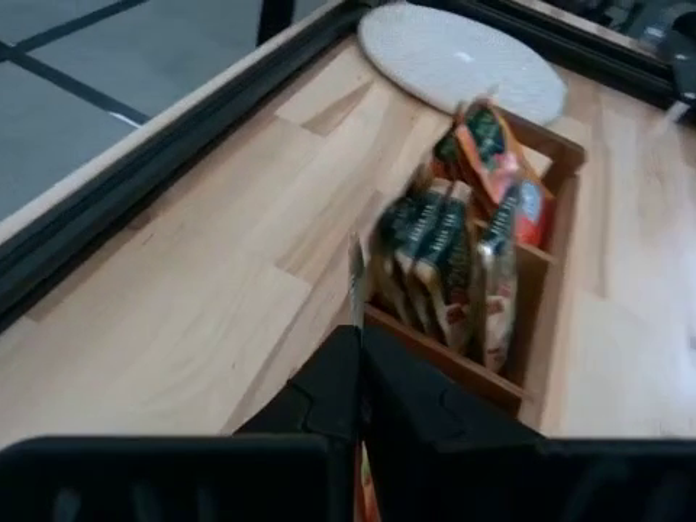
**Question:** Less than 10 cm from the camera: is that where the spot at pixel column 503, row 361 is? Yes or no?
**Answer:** no

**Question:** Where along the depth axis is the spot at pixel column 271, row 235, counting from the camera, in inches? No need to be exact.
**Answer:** about 10 in

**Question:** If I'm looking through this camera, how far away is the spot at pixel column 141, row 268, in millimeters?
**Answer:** about 213 mm

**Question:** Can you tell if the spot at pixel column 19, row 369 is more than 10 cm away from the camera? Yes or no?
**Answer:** yes

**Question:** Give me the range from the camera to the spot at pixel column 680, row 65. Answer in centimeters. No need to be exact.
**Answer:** about 52 cm

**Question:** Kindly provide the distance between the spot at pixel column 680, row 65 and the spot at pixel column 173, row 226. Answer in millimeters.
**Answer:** about 559 mm

